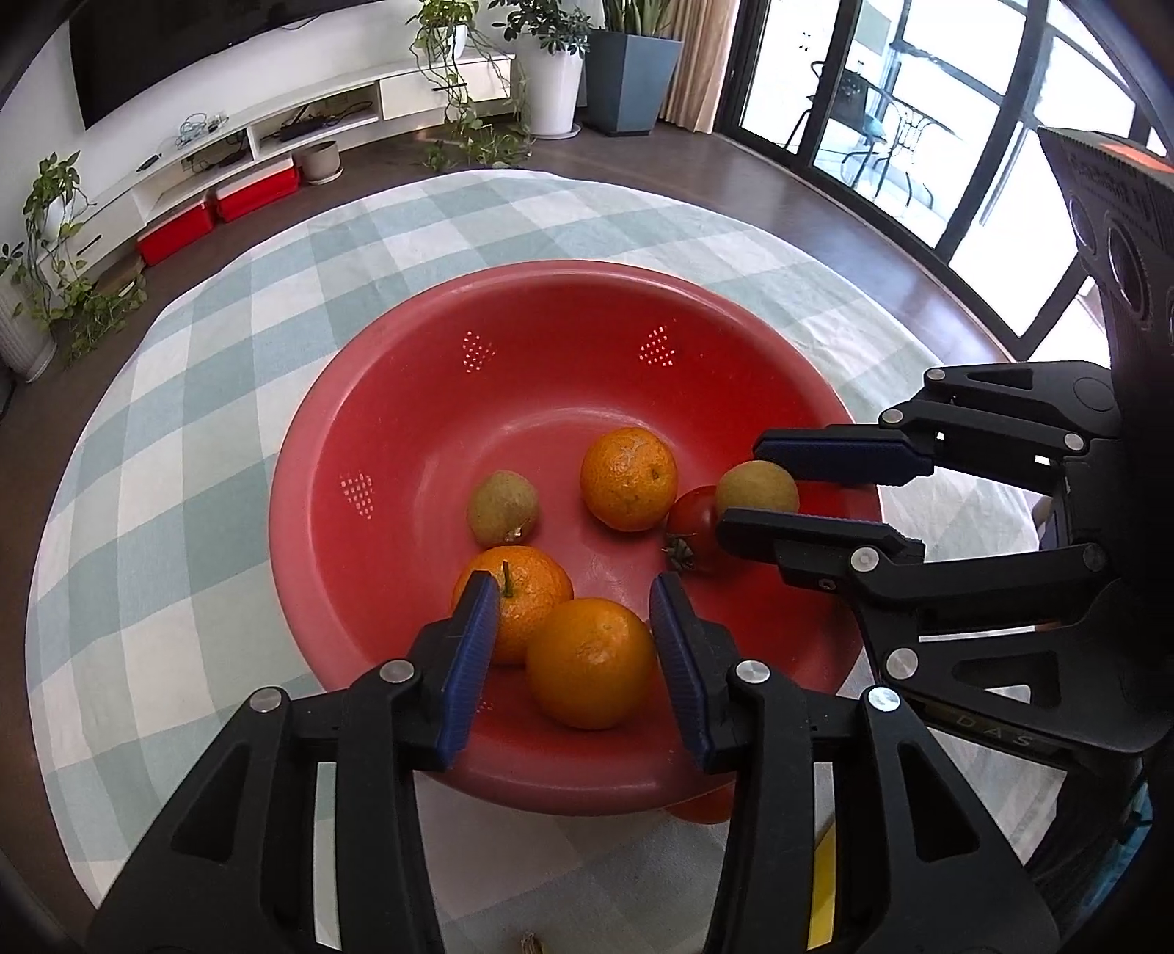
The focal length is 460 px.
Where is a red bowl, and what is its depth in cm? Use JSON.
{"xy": [511, 365], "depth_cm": 19.6}
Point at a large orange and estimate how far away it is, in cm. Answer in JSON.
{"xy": [629, 468], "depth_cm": 15.9}
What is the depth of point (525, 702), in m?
0.121
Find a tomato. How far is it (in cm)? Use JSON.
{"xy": [690, 531], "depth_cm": 15.3}
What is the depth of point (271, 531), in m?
0.108
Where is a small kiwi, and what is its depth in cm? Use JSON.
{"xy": [503, 505], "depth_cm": 15.6}
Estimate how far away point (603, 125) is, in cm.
169.0
